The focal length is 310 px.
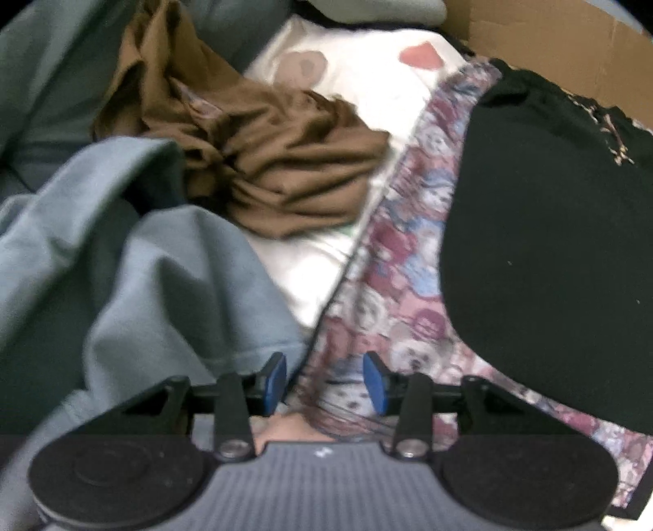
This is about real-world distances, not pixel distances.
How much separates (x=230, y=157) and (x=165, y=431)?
0.811ft

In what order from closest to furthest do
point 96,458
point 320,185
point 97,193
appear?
point 96,458 < point 97,193 < point 320,185

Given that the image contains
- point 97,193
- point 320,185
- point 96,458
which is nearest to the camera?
point 96,458

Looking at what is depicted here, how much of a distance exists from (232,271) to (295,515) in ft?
0.616

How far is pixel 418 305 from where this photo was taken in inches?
8.03

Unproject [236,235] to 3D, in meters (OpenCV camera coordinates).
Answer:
(-0.060, -0.043, 0.220)

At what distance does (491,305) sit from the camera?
0.194m

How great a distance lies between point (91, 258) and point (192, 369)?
0.099 meters

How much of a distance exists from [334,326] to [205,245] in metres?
0.105

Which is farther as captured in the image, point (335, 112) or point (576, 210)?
point (335, 112)

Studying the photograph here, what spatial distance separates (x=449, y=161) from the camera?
9.47 inches

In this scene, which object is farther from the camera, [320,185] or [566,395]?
[320,185]

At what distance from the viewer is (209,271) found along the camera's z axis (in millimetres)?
201

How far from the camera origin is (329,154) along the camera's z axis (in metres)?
0.237

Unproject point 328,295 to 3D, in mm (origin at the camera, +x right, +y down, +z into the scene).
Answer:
(8, 1, 226)

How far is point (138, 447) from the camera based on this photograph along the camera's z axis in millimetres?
56

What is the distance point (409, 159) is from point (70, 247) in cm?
26.5

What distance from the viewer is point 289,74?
1.083 feet

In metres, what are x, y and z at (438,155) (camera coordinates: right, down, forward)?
(0.110, -0.126, 0.244)

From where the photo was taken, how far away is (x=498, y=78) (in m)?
0.260

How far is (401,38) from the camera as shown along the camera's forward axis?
30.3 cm

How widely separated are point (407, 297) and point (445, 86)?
246 millimetres

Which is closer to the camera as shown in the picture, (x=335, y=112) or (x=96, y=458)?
(x=96, y=458)
